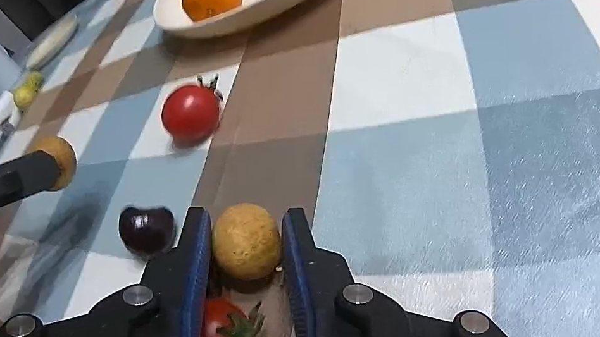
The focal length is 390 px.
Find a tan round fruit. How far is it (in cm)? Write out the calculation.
Pixel: (245, 232)
Opposite edges: (246, 203), (246, 280)
Size in pixels = 280 - 203 = 77 px
Real size ~ 2.5 cm
Depth = focal length * real size / size in pixels = 390 * 2.5 / 77 = 12.7 cm
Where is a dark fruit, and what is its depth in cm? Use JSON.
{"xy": [147, 230], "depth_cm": 16.3}
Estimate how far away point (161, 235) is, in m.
0.17
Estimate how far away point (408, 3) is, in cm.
19.5
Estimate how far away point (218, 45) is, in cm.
27.4
